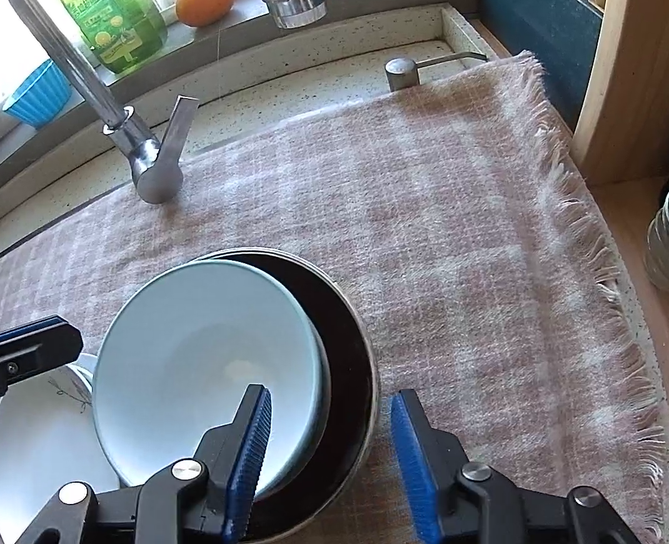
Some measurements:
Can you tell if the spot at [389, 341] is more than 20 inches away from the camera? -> no
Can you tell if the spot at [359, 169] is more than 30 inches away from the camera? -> no
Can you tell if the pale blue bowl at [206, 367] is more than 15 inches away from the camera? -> no
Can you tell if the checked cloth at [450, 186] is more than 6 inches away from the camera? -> yes
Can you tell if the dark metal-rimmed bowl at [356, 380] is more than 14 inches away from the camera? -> no
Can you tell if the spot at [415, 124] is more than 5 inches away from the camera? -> yes
